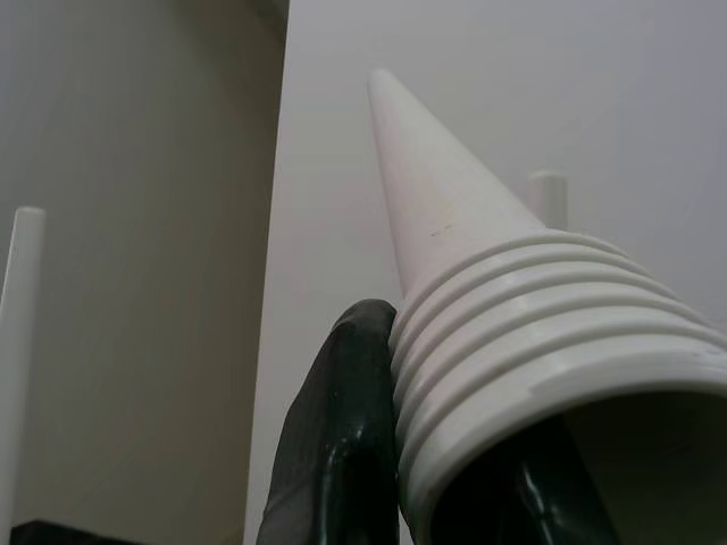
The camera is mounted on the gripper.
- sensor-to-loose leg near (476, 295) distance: 61 millimetres.
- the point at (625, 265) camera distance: 66 millimetres.
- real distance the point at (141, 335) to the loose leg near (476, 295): 871 millimetres.
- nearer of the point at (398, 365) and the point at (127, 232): The point at (398, 365).
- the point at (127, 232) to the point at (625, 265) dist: 877 millimetres.
